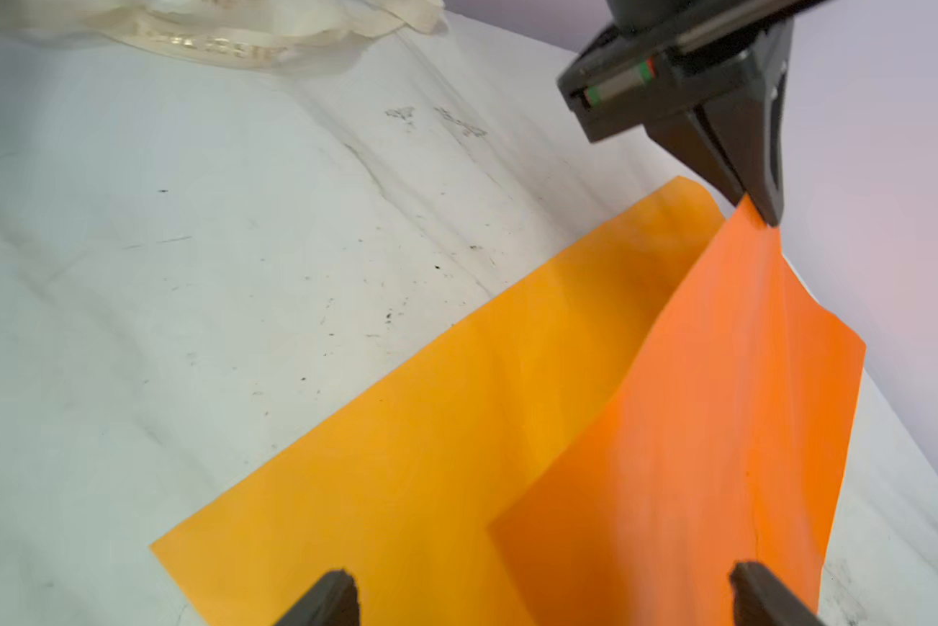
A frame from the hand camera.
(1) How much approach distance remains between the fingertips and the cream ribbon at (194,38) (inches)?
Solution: 11.0 inches.
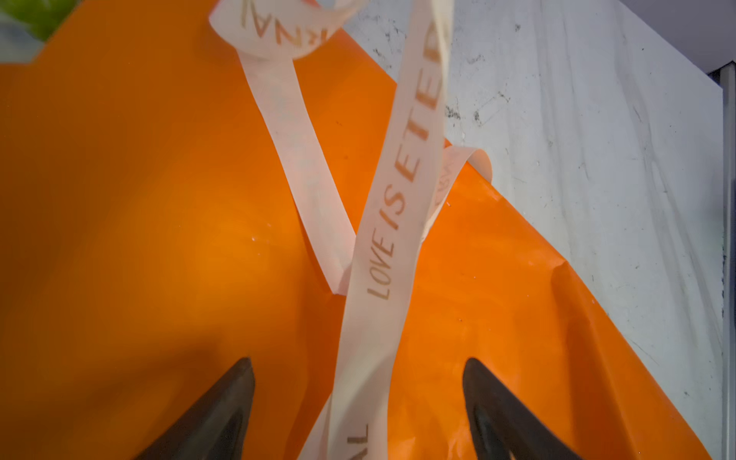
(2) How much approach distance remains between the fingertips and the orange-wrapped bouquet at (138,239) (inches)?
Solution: 1.1 inches.
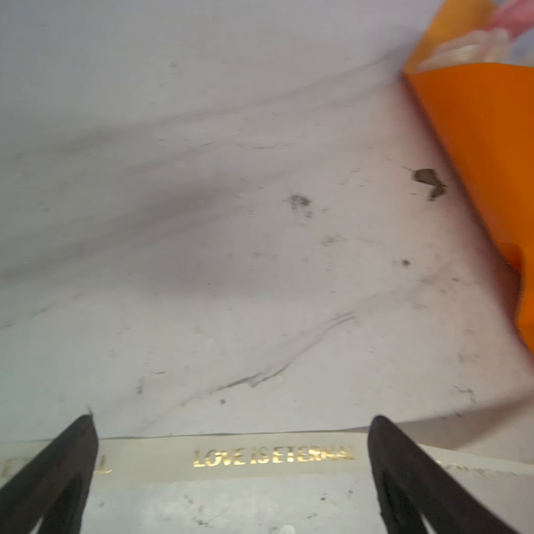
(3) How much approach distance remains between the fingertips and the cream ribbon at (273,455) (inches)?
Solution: 2.7 inches.
